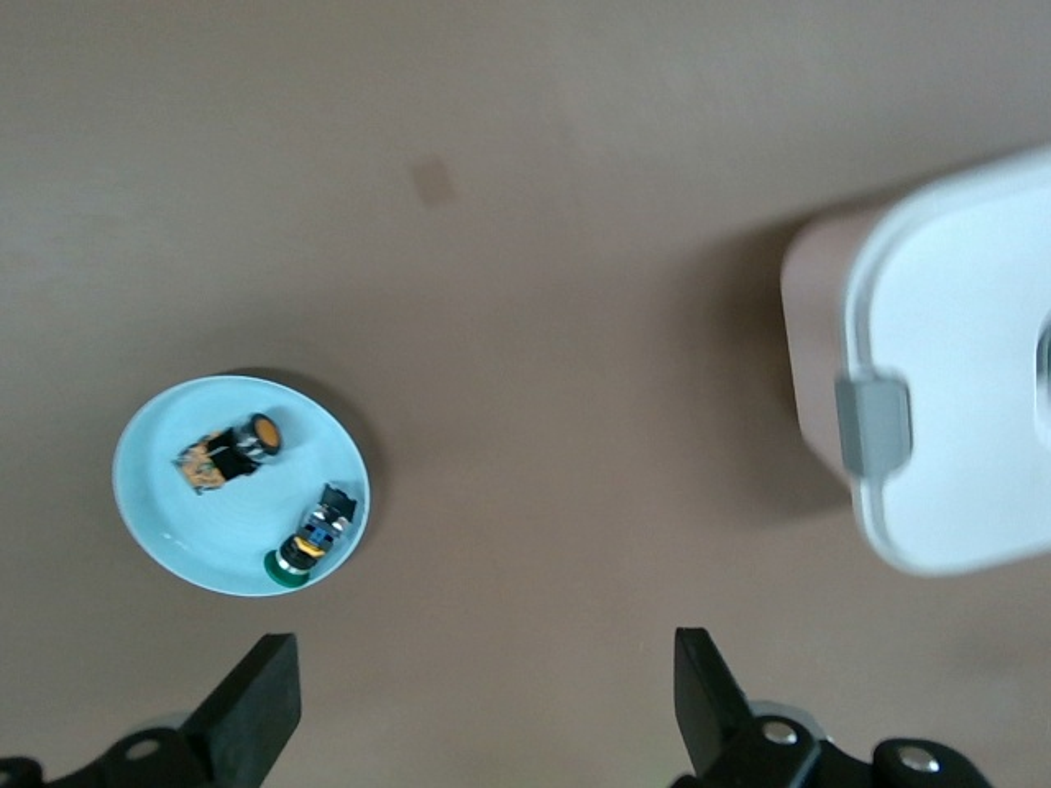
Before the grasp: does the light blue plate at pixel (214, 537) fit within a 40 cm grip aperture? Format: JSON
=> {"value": true}
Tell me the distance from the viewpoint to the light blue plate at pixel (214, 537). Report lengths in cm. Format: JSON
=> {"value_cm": 51.3}
